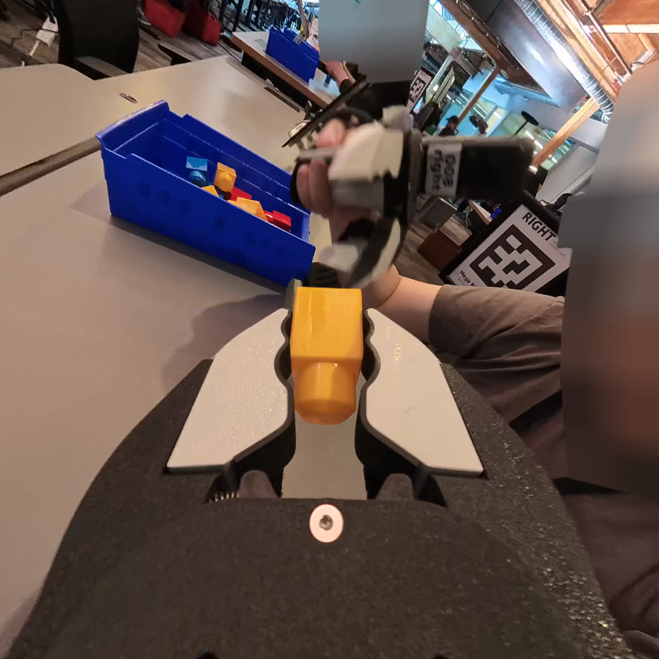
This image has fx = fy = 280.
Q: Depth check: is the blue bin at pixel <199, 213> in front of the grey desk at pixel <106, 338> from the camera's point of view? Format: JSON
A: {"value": false}
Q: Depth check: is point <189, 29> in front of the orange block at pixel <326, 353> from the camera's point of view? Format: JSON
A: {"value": false}
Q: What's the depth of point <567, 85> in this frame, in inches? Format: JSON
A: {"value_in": 177.7}
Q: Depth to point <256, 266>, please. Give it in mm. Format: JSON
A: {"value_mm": 450}
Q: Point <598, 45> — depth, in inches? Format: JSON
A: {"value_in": 154.3}
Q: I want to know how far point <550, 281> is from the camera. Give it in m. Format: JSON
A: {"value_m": 0.688}
